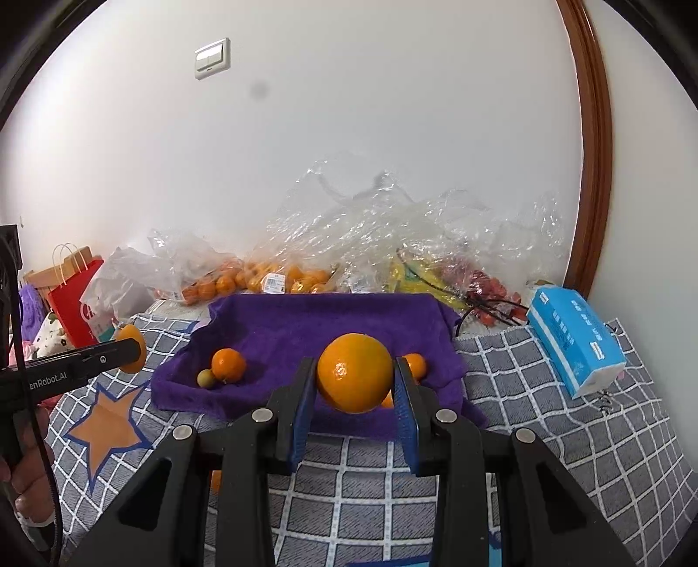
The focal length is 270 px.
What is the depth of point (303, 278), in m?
0.459
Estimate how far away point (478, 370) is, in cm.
29.4
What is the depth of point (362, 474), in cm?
19.7
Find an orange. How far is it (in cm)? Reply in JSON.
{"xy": [354, 367], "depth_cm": 10.3}
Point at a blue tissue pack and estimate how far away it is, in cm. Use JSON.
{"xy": [573, 359], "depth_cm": 23.3}
